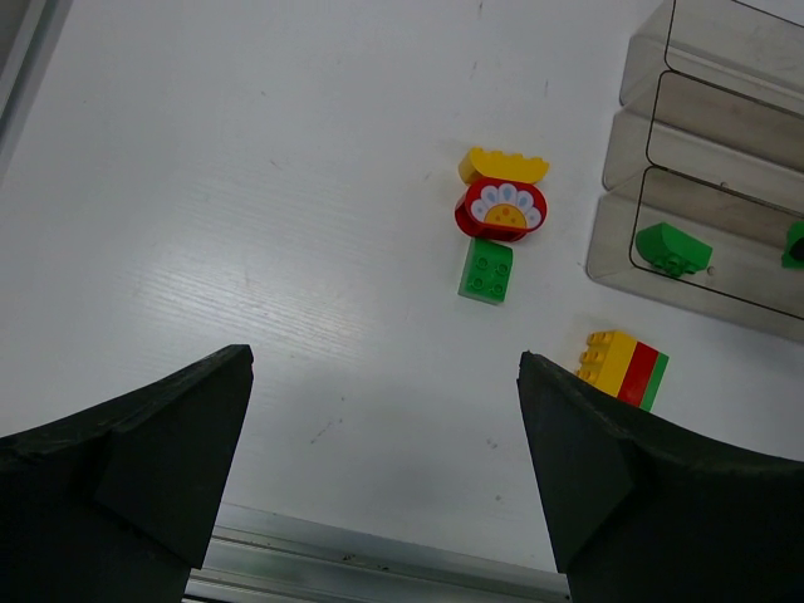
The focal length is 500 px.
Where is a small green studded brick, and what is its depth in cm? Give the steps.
Position in the image: (490, 260)
Endpoints: (480, 301), (494, 242)
Span in the image = √((494 - 480)² + (301 - 242)²) = 61 px
Actual span ≈ 4.6 cm
Depth = focal length · actual span / span in the image = 500 · 4.6 / 61 = 37.7 cm
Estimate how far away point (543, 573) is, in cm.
37.2
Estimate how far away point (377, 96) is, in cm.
39.0
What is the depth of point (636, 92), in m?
0.40
